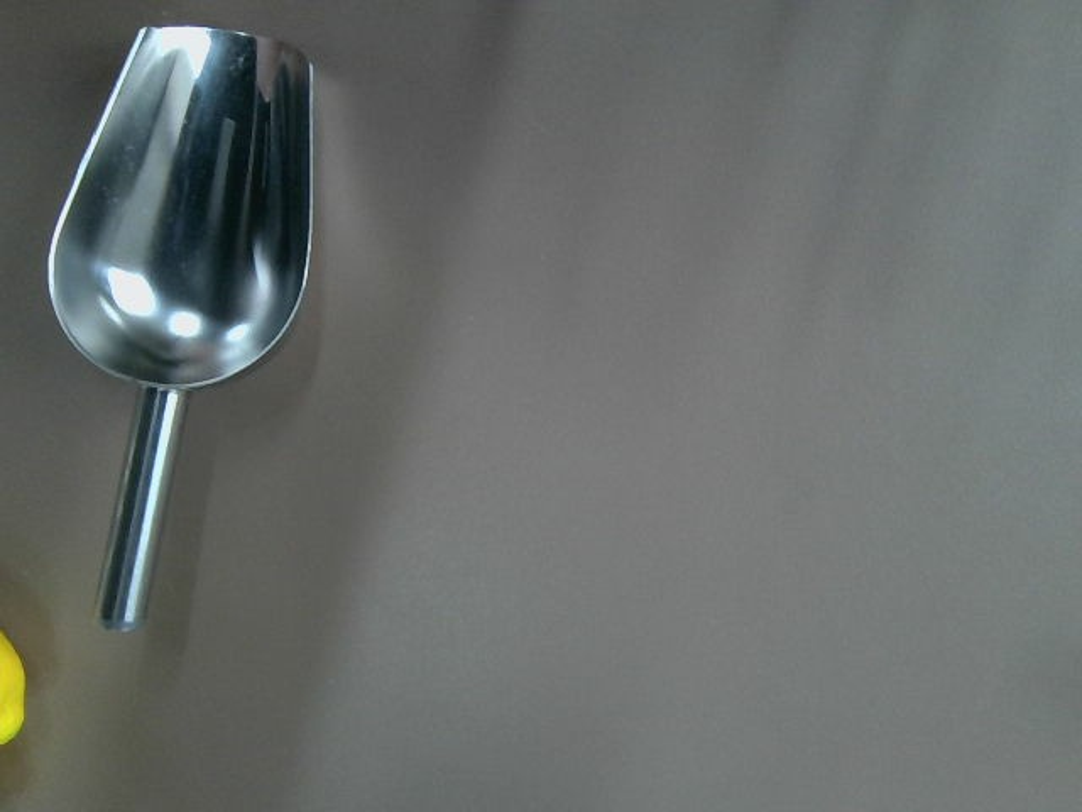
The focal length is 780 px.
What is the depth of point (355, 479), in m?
0.344
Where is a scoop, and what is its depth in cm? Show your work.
Position in the image: (178, 257)
Opposite edges: (50, 278), (257, 359)
Size in pixels = √((257 − 50)² + (359 − 278)²) = 222 px
True size ≈ 8.2 cm
Distance from the camera = focal length × true size ÷ size in pixels = 780 × 8.2 ÷ 222 = 28.8 cm
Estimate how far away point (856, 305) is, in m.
0.328
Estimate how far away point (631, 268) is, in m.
0.329
